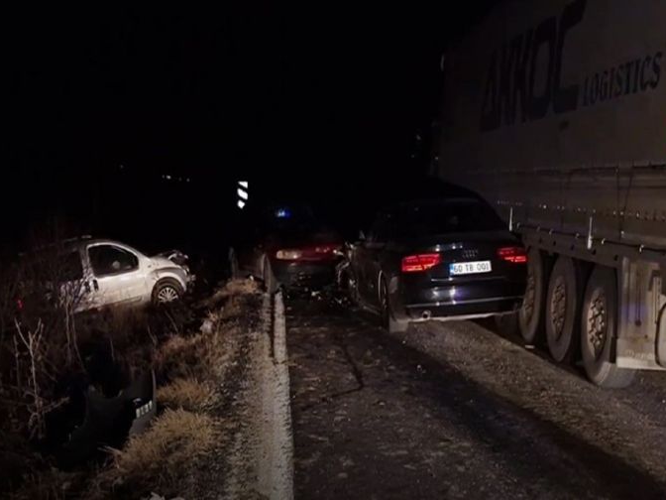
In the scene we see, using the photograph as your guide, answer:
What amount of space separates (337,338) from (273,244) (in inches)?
177

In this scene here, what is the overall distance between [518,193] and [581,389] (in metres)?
3.44

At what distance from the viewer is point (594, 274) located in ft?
26.7

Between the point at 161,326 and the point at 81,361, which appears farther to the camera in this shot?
the point at 161,326

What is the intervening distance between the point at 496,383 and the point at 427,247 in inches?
83.6

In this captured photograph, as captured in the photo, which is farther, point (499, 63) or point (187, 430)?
point (499, 63)

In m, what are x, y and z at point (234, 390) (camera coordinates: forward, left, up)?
(7.66, 0.88, -1.26)

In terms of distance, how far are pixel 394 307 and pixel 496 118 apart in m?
3.53

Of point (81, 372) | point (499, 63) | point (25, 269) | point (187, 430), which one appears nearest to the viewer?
point (187, 430)

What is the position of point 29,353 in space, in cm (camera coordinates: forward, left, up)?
(773, 274, -94)

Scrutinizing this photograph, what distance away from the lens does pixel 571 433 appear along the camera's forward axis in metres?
6.39

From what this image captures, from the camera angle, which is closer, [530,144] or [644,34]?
[644,34]

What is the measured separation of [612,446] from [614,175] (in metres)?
2.73

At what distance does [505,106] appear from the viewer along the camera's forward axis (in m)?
11.4

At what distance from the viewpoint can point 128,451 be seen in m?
5.72

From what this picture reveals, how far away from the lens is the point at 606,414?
6.93 m

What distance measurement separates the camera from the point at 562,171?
9.15 metres

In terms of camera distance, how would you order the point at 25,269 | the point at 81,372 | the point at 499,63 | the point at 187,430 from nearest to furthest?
the point at 187,430 < the point at 81,372 < the point at 25,269 < the point at 499,63

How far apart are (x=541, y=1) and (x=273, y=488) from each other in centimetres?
685

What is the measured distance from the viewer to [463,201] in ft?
35.0

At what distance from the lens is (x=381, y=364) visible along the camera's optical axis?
29.1ft

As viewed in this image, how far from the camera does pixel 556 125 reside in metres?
9.33

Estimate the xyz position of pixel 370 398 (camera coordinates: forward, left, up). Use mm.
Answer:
(7489, -327, -1303)
